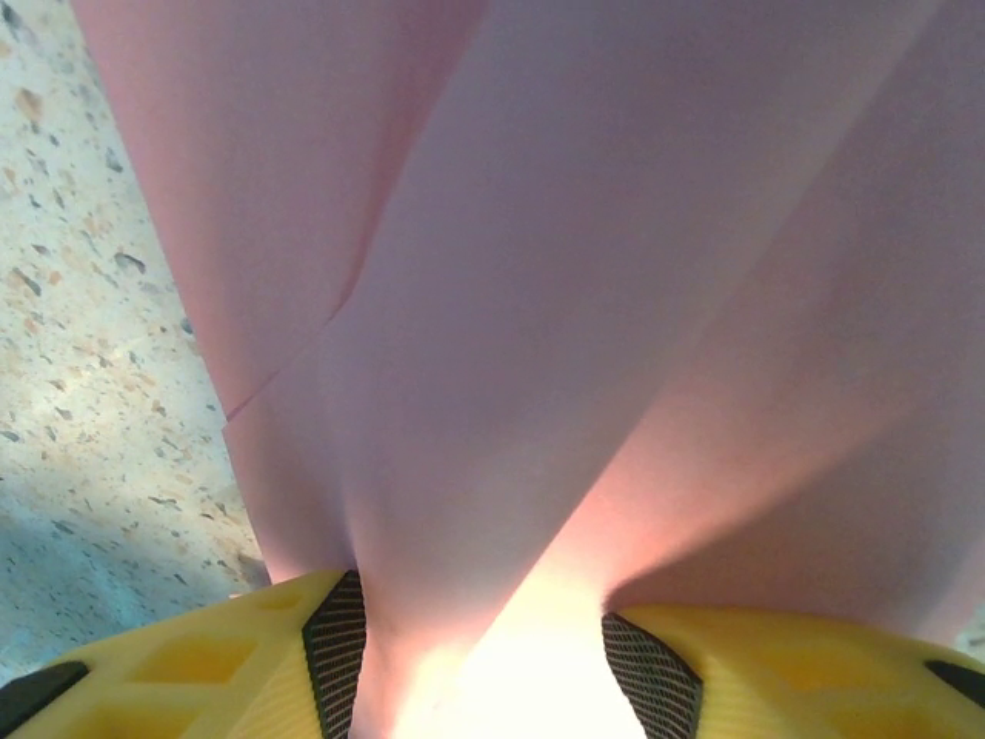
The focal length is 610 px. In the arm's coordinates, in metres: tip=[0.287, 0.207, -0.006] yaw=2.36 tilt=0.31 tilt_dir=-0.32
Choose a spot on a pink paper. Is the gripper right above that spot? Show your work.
Pink paper: at (582, 300)
Spot straight below the gripper: (504, 596)
Gap right in the image ≈ 0.008 m
Gap up in the image ≈ 0.052 m
Image right, in the arm's axes = (cos(yaw), sin(yaw)) = (cos(2.36), sin(2.36)) = (-0.710, 0.704)
Image up, in the arm's axes = (-sin(yaw), cos(yaw)) = (-0.704, -0.710)
Move = gap right × image right + gap up × image up = 0.008 × (-0.710, 0.704) + 0.052 × (-0.704, -0.710) = (-0.042, -0.031) m
New position = tip + move = (0.287, 0.207) + (-0.042, -0.031) = (0.245, 0.176) m
Length of the move = √((-0.042)² + (-0.031)²) = 0.052 m
Lined up (within 0.02 m)? 0.052 ≥ 0.02, so no
